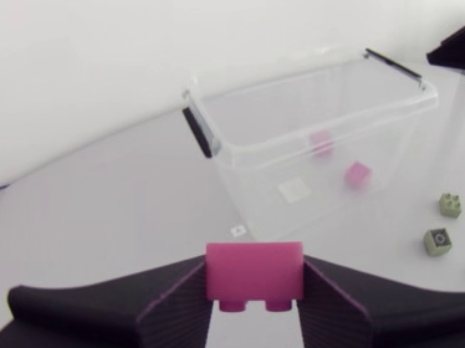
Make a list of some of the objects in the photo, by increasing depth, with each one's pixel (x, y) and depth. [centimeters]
1. clear plastic storage box: [289, 152]; 22.9 cm
2. olive green toy brick: [438, 242]; 31.2 cm
3. olive green toy brick: [450, 204]; 35.0 cm

